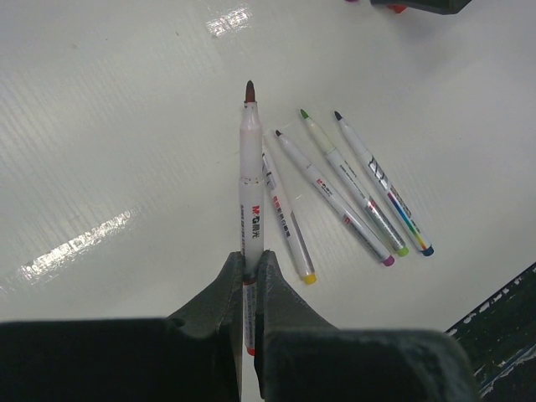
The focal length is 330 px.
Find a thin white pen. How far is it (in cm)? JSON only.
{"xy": [347, 213], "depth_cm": 23.4}
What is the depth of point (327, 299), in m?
0.242
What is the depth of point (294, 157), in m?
0.224
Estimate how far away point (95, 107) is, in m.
0.194
